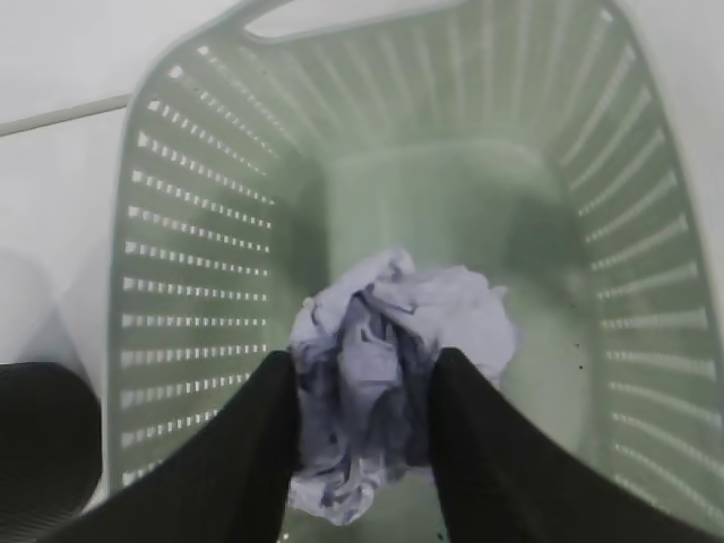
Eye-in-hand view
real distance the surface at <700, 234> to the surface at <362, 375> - 86 mm
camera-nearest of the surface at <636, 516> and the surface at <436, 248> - the surface at <636, 516>
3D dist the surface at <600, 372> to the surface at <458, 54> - 123 mm
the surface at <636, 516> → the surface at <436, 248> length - 165 mm
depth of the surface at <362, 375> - 110 mm
